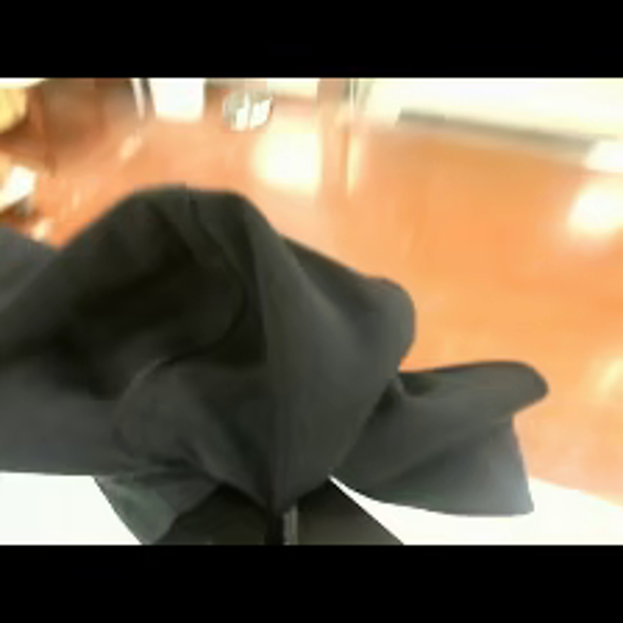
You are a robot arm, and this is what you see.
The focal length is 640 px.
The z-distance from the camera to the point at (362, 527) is 139 mm.
